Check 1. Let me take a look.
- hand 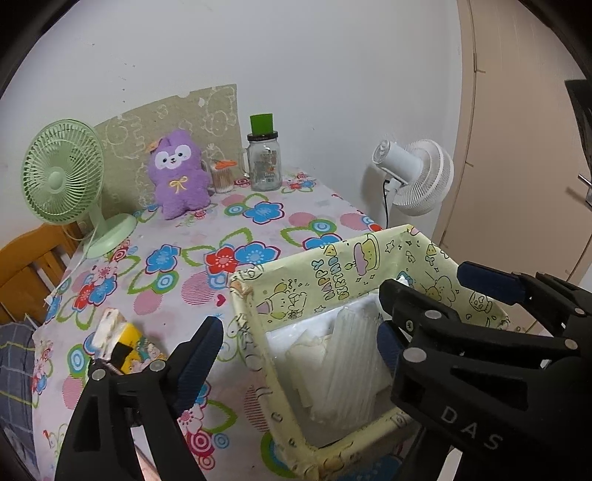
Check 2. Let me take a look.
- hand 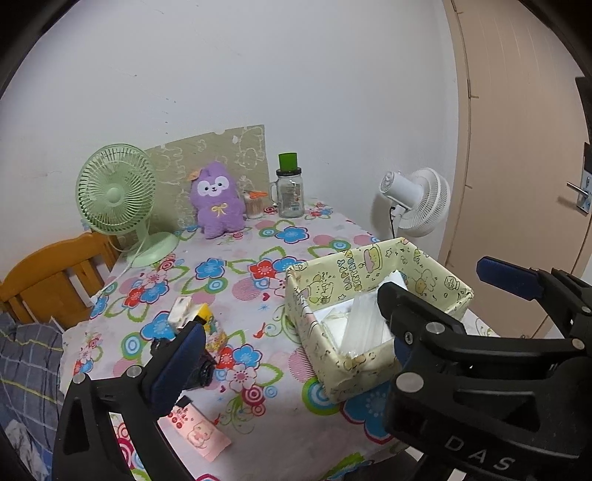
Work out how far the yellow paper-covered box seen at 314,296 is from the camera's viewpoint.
About 12.4 in.
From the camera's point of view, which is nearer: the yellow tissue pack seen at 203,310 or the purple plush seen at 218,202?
The yellow tissue pack.
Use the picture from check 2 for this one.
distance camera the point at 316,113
About 25.9 in.
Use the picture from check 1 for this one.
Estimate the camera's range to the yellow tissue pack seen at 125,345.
About 6.0 in.
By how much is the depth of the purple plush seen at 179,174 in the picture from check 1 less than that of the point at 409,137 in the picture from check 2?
15.7 in.
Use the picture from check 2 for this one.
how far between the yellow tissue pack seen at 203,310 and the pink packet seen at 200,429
About 5.9 in.
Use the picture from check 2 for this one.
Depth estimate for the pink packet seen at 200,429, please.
About 7.3 in.
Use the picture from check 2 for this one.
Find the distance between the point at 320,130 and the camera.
About 27.4 in.
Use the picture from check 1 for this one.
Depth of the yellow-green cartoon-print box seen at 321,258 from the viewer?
About 7.8 in.
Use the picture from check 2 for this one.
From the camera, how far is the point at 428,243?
About 48.5 in.
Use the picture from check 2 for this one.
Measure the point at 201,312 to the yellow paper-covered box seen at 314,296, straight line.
About 6.1 in.
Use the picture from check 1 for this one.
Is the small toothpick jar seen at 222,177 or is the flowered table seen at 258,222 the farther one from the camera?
The small toothpick jar.
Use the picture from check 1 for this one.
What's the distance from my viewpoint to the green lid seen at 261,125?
About 17.3 in.
